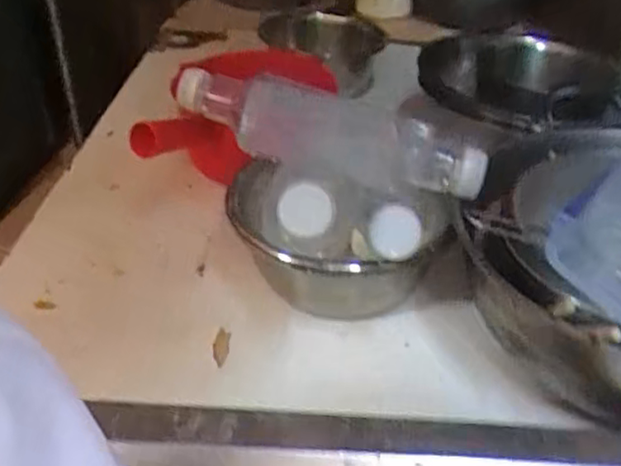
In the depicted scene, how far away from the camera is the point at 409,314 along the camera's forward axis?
0.627 meters

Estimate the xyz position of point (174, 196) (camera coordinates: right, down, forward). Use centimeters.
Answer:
(-15.8, -4.3, 76.9)

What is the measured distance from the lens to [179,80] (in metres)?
0.674

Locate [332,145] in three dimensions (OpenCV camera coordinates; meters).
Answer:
(0.019, -0.076, 0.570)

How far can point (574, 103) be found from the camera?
0.692 meters

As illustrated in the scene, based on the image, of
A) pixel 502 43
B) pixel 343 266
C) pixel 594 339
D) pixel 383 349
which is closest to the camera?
pixel 594 339

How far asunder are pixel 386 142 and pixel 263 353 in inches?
8.48

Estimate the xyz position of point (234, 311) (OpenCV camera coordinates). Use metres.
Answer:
(-0.072, 0.074, 0.627)

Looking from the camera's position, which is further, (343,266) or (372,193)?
(372,193)

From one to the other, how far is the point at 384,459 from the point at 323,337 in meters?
0.182

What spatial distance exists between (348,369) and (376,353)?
30 mm

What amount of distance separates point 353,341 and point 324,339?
1.06 inches

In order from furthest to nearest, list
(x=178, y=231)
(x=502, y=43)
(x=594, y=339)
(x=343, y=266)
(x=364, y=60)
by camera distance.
(x=364, y=60), (x=502, y=43), (x=178, y=231), (x=343, y=266), (x=594, y=339)

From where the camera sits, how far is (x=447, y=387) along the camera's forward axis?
56.5cm

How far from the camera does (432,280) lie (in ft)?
2.013

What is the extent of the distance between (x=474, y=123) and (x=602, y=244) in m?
0.231

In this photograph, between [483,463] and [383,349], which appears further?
[383,349]

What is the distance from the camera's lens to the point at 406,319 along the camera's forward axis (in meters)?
0.622

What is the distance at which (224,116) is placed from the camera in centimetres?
65.4

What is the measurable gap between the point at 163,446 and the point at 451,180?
31.7cm

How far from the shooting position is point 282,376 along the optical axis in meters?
0.581

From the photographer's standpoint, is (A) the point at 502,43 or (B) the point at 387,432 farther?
(A) the point at 502,43

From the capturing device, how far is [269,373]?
1.911ft
